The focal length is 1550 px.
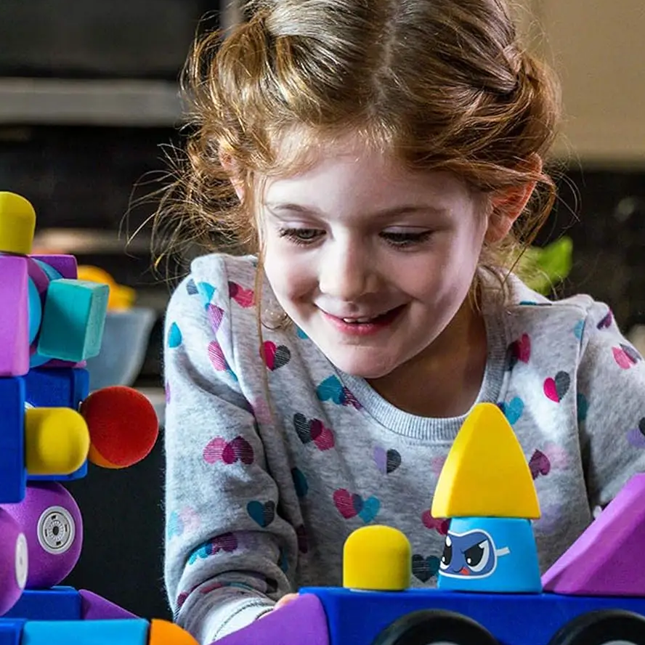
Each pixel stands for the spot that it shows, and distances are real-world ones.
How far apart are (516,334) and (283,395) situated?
0.63 feet

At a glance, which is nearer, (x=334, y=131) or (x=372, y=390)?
(x=334, y=131)

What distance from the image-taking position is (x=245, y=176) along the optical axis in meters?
1.11

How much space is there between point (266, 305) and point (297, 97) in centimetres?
24

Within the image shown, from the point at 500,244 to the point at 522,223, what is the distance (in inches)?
6.9

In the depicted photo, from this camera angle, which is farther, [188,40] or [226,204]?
[188,40]

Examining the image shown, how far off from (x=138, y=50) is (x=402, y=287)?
2507 mm

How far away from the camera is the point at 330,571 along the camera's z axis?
1179 millimetres

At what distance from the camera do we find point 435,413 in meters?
1.21

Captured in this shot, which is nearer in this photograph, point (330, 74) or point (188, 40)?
point (330, 74)

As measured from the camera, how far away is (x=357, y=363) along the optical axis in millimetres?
1087

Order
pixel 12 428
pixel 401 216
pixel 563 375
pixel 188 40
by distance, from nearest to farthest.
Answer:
pixel 12 428 → pixel 401 216 → pixel 563 375 → pixel 188 40

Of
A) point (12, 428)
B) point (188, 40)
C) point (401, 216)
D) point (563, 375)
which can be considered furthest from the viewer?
point (188, 40)

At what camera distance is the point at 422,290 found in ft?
3.40

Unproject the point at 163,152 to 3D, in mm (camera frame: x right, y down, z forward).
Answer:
(-383, -409, 3783)

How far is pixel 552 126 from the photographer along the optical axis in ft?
3.91

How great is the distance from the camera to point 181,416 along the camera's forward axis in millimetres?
1132

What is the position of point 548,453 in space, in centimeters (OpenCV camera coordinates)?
(17, 10, 116)

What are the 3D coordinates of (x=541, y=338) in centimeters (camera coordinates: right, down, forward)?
(17, 1, 121)

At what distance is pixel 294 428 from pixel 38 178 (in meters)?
2.78

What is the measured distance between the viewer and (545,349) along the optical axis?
3.94 ft

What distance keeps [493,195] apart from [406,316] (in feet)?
0.38

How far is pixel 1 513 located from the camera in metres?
0.75
